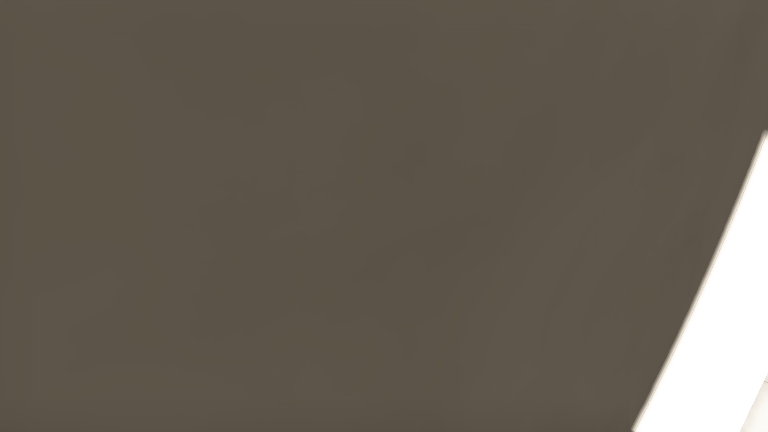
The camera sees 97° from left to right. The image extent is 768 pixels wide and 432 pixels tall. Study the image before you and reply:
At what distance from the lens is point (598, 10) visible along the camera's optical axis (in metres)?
0.214

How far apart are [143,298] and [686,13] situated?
0.425 m

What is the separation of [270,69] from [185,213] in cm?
5.5

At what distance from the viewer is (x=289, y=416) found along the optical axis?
0.524 feet

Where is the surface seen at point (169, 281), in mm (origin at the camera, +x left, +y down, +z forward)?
(71, 22, 114)

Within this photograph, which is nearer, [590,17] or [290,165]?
[290,165]

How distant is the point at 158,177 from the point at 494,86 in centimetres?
15.6

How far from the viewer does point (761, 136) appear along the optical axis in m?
0.613

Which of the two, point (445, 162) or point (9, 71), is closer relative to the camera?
point (9, 71)

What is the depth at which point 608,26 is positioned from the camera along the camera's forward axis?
8.87 inches

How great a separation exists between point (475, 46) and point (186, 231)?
0.147 metres

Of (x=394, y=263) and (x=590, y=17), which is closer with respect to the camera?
(x=394, y=263)

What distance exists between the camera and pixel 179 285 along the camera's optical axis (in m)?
0.116

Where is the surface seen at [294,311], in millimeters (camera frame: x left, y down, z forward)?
(38, 40, 145)

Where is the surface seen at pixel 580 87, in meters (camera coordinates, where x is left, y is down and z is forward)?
(-0.129, -0.084, 0.226)

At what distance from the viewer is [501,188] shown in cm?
20.6

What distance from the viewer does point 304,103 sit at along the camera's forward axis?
0.124 metres

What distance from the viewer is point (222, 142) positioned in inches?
4.39

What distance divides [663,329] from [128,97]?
2.508 ft

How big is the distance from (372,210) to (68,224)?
0.101 meters

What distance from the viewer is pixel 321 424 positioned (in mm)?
173

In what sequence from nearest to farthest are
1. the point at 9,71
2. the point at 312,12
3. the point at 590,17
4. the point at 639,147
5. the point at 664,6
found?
the point at 9,71 → the point at 312,12 → the point at 590,17 → the point at 664,6 → the point at 639,147

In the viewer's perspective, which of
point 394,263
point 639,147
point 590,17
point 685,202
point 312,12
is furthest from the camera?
point 685,202
